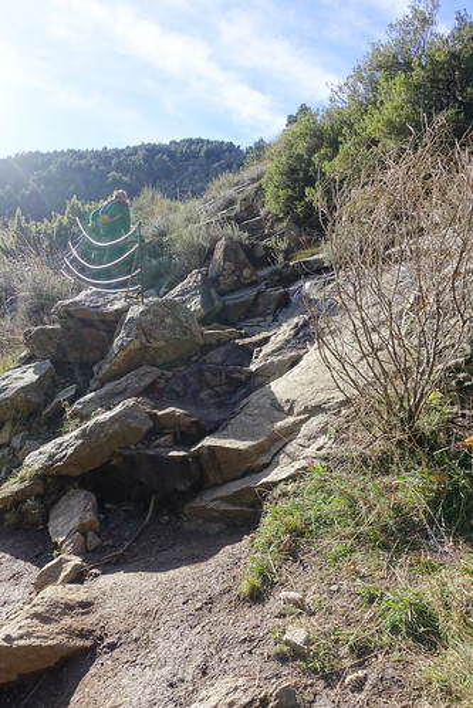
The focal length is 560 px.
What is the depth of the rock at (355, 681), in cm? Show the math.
Edge pixels: (344, 680), (367, 680)
Actual size ≈ 9.3 cm
Size in the image = 367 − 344 = 23 px
Distance from the camera = focal length × actual size / size in the image = 560 × 9.3 / 23 = 226.4 cm
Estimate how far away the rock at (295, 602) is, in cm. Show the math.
Edge pixels: (279, 596), (306, 605)
Actual size ≈ 14.9 cm
Size in the image = √((306 − 279)² + (605 − 596)²) = 28 px
Distance from the camera = focal length × actual size / size in the image = 560 × 14.9 / 28 = 298.0 cm
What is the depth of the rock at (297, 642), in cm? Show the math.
Edge pixels: (298, 626), (298, 654)
Actual size ≈ 13.0 cm
Size in the image = 654 − 626 = 28 px
Distance from the camera = focal length × actual size / size in the image = 560 × 13.0 / 28 = 260.0 cm
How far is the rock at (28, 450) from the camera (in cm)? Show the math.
Edge pixels: (19, 460), (41, 441)
Actual size ≈ 31.1 cm
Size in the image = √((41 − 19)² + (460 − 441)²) = 29 px
Distance from the camera = focal length × actual size / size in the image = 560 × 31.1 / 29 = 600.6 cm
